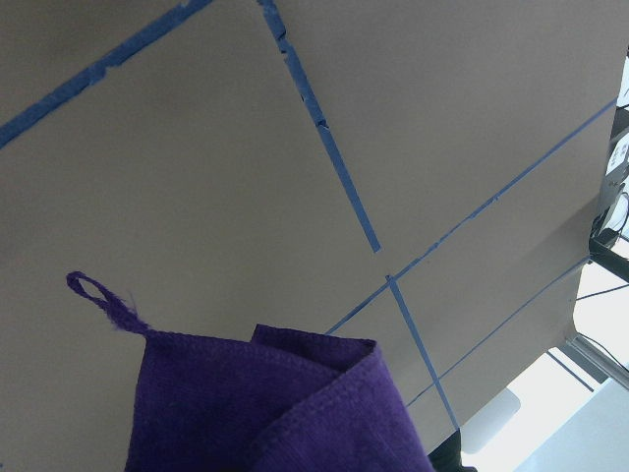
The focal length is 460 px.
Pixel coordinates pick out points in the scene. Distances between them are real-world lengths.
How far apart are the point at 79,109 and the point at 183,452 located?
0.695ft

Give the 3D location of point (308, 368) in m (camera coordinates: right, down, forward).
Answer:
(-0.002, 0.042, 0.150)

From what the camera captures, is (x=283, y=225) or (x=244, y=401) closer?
(x=244, y=401)

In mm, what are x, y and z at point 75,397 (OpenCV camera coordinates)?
(-209, 138, 397)

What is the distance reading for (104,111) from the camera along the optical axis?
276 mm

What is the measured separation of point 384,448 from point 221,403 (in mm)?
54

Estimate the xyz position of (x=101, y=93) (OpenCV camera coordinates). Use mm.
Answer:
(-126, -85, 269)

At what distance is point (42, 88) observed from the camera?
0.824 feet

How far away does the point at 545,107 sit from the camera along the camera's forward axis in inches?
21.25

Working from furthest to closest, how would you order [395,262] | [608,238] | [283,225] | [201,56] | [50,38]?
1. [608,238]
2. [395,262]
3. [283,225]
4. [201,56]
5. [50,38]

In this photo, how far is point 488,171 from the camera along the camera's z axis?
1.812ft

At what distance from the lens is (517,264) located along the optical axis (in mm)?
770

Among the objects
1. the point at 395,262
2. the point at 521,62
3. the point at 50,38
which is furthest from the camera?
the point at 395,262

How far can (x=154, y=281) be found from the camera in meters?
0.37

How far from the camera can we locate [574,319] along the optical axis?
46.94 inches

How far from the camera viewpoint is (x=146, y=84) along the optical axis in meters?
0.28

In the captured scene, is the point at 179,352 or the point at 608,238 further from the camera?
the point at 608,238

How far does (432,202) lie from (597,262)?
64.4 cm

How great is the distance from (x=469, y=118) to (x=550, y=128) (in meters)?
0.17

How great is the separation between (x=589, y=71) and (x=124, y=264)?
558mm

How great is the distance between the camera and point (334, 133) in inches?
15.14

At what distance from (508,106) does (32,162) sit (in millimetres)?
451

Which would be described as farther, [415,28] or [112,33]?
[415,28]
